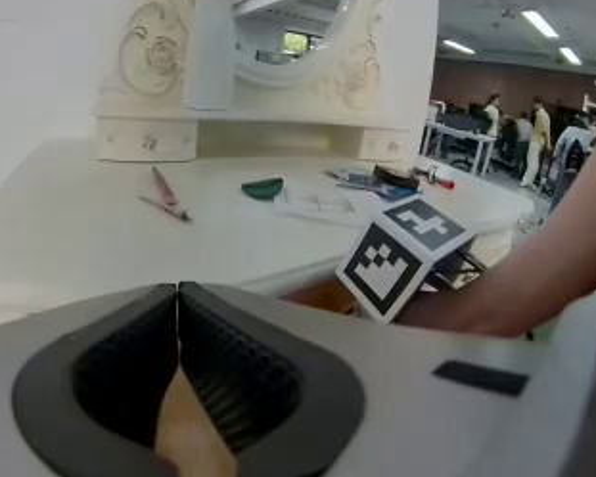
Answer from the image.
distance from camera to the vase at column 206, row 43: 387 mm
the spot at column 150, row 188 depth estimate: 336 mm
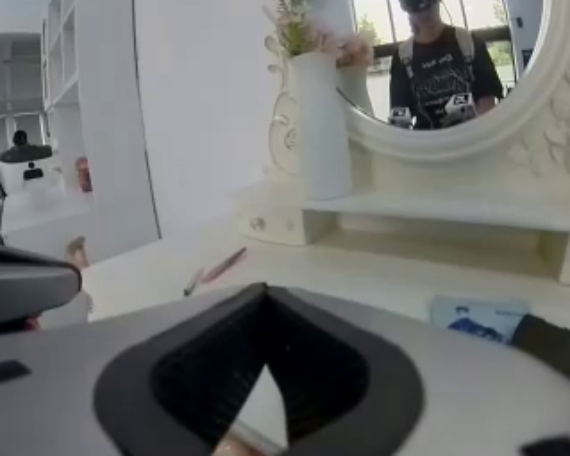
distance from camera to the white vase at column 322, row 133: 405 mm
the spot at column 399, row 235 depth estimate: 480 mm
